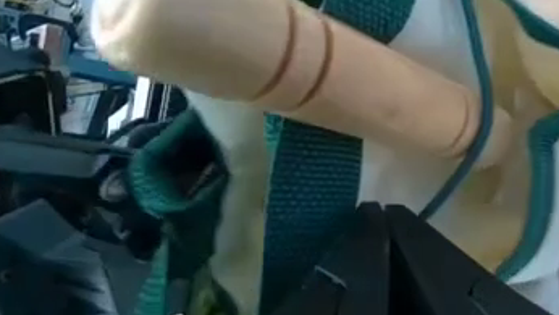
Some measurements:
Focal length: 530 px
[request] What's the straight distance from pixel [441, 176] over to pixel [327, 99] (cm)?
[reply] 4.3 centimeters.
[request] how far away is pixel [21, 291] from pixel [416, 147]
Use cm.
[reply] 15.0 centimeters.
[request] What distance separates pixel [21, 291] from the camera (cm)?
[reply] 19.2 centimeters.
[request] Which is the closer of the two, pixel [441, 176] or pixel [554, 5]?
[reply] Pixel [441, 176].
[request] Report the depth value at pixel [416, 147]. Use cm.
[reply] 11.4 centimeters.
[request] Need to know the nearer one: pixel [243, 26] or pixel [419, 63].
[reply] Pixel [243, 26].
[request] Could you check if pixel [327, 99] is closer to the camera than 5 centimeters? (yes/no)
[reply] No.
